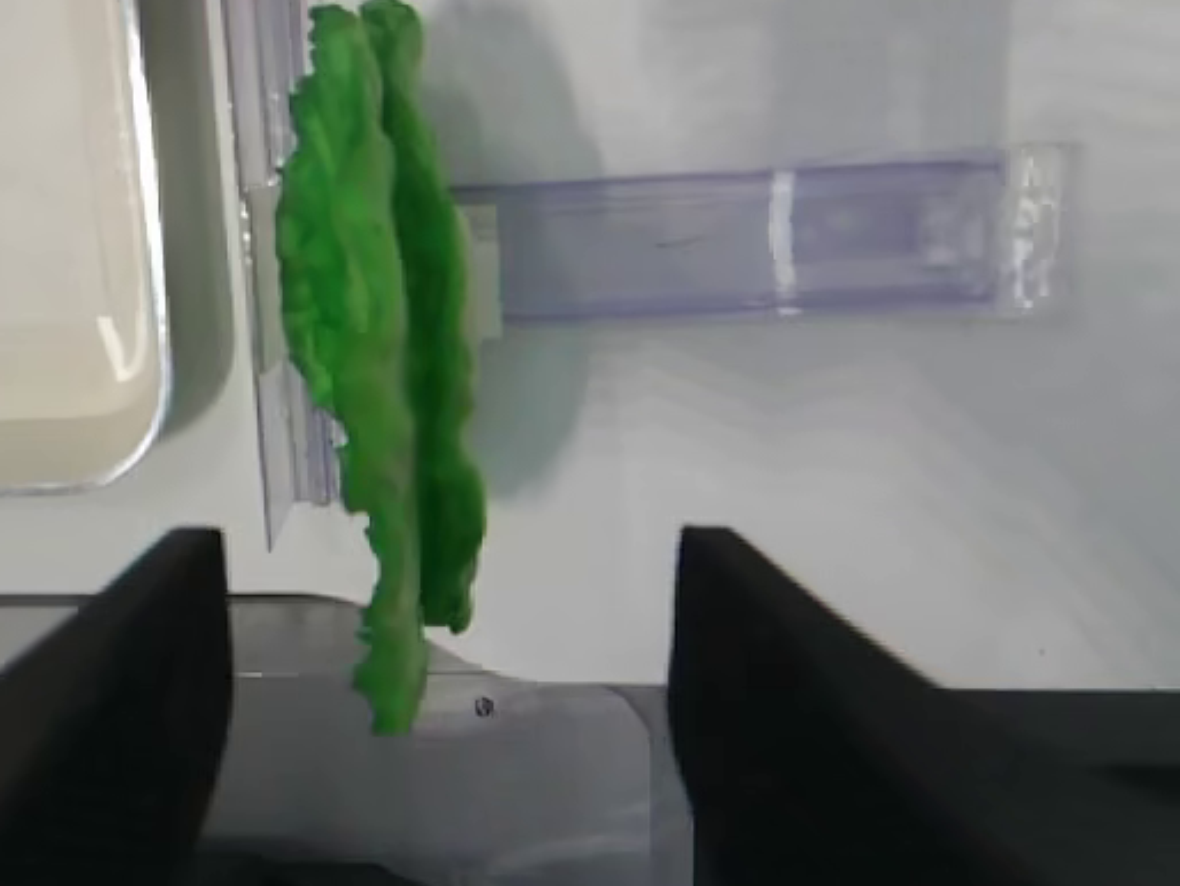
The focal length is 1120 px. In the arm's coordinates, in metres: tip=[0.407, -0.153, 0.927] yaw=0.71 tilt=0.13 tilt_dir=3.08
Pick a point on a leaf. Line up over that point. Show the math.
Leaf: at (384, 340)
Going straight down, the gripper lands at: (476, 453)
Gap right in the image ~ -0.011 m
Gap up in the image ~ 0.021 m
Image right, in the arm's axes = (cos(yaw), sin(yaw)) = (cos(0.71), sin(0.71)) = (0.758, 0.652)
Image up, in the arm's axes = (-sin(yaw), cos(yaw)) = (-0.652, 0.758)
Move = gap right * image right + gap up * image up = -0.011 * (0.758, 0.652) + 0.021 * (-0.652, 0.758) = (-0.022, 0.009) m
Target = tip + move = (0.407, -0.153) + (-0.022, 0.009) = (0.385, -0.144) m
Distance to move = sqrt((-0.022)**2 + 0.009**2) = 0.024 m
Already lined up (within 0.02 m)? 0.024 >= 0.02, so no
